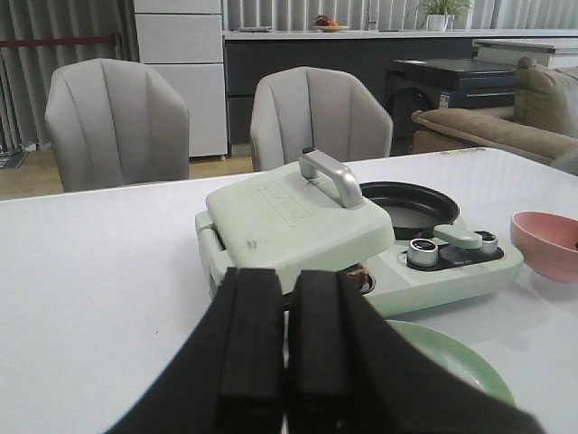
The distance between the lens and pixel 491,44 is 8.2 ft.
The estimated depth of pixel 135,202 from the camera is 2.7 ft.
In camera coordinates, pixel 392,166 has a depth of 3.4 ft.
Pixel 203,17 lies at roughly 10.1 ft from the camera.
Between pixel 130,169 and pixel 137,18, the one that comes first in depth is pixel 130,169.
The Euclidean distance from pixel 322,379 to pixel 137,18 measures 11.0 ft.
